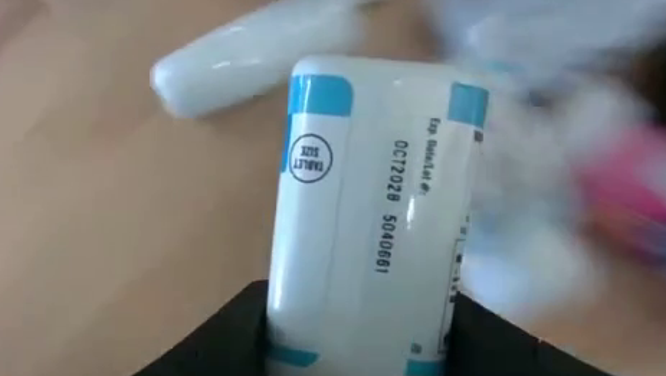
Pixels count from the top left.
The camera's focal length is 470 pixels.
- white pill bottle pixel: [364, 238]
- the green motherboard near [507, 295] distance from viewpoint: green motherboard not visible
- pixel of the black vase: not in frame
